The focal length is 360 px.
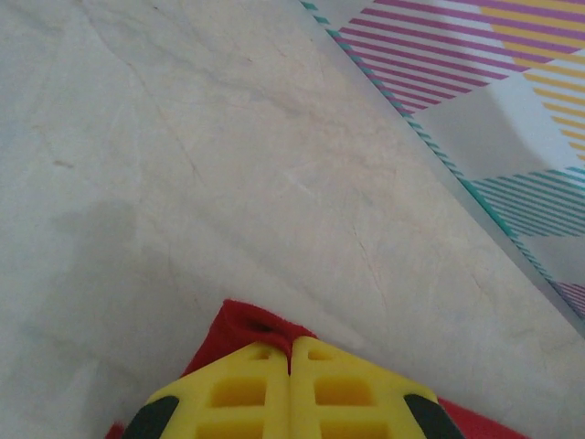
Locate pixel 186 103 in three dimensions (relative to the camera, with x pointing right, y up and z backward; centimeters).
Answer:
(-5.6, 6.6, -20.1)

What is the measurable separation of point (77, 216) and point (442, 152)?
0.908 ft

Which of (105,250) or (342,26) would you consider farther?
(342,26)

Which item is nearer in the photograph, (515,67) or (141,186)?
(141,186)

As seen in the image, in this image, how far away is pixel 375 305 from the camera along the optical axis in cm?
26.0

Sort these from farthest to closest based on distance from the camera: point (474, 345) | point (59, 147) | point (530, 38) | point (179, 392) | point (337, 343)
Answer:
point (474, 345) > point (337, 343) > point (530, 38) > point (59, 147) > point (179, 392)

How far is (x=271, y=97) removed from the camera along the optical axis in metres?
0.224

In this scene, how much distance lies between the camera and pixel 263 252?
0.726 feet

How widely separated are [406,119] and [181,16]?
188 mm

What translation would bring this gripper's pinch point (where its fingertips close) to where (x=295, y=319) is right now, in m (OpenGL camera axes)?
(0.005, -0.028, -0.138)

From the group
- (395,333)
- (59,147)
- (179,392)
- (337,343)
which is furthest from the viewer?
(395,333)

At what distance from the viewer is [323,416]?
0.193 ft

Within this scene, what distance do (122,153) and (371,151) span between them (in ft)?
0.540

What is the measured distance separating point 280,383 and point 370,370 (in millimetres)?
19

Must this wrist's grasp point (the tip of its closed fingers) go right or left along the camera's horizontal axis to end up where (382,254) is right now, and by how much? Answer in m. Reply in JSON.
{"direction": "right", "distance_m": 0.069}

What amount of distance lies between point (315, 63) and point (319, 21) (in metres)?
0.042

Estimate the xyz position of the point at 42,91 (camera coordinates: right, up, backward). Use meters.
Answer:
(-0.117, 0.062, -0.170)

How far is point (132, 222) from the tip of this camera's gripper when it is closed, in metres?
0.130

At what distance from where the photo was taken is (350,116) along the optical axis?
25.2 cm

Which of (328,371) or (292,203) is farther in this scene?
(292,203)

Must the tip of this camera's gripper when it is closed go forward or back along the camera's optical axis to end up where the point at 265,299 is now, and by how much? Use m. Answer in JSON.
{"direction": "forward", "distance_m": 0.128}

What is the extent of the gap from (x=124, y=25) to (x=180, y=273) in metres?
0.135

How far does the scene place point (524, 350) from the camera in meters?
0.342

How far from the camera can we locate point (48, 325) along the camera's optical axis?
6.71 inches

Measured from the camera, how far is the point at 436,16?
21.3 centimetres

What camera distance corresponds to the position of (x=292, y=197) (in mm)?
231

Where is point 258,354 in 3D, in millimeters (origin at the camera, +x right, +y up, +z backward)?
(-6, -30, -80)
